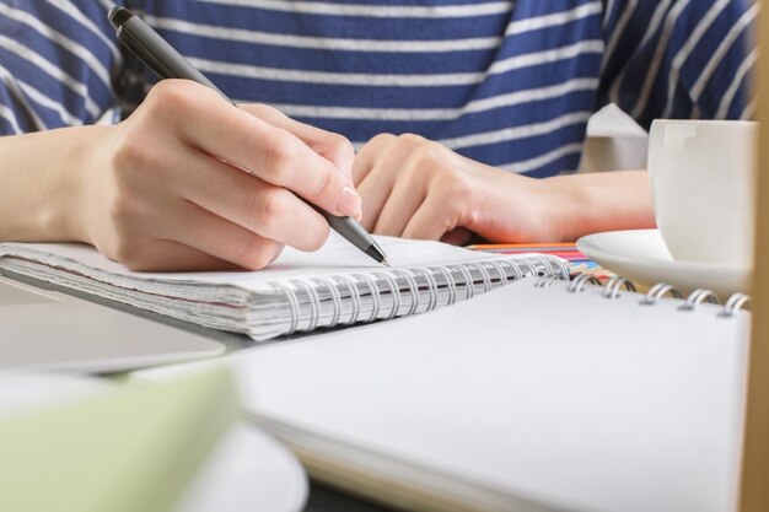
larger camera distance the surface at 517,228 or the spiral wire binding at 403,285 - The surface at 517,228.
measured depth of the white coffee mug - 707 millimetres.
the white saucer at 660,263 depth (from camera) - 630 millimetres.
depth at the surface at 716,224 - 707 millimetres.
